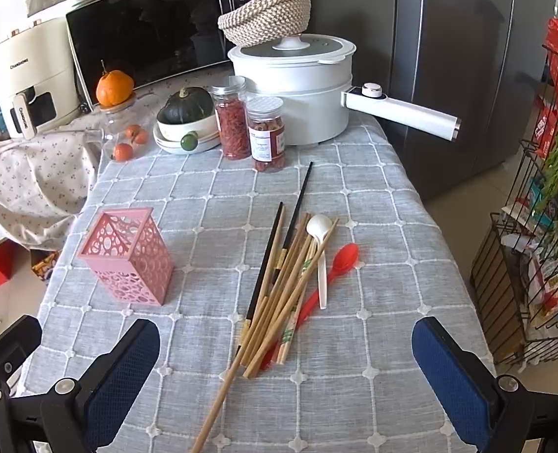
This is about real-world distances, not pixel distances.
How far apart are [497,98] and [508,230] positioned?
19.24 inches

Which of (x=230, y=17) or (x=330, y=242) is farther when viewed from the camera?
(x=230, y=17)

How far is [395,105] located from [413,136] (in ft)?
0.692

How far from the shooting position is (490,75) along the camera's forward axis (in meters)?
0.607

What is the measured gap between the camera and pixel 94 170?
0.636 meters

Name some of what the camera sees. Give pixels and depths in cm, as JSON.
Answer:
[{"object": "pink perforated holder", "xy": [129, 262], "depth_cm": 27.9}, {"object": "white spoon", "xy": [317, 226], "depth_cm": 40.1}]

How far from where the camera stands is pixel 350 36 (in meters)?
0.619

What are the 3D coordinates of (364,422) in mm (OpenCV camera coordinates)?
(78, 180, 229)

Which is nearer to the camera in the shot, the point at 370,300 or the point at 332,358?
the point at 332,358

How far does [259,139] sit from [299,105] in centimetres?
9.2

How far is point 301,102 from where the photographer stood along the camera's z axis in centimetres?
47.3

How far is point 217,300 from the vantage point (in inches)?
13.62

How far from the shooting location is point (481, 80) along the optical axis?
1.980ft

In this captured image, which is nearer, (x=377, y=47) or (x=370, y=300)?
(x=370, y=300)

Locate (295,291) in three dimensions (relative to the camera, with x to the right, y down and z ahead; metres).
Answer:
(0.018, 0.072, 0.329)

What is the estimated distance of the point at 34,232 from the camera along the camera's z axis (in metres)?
0.623

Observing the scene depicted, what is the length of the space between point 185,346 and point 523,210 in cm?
61.9

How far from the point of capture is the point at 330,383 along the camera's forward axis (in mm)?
264
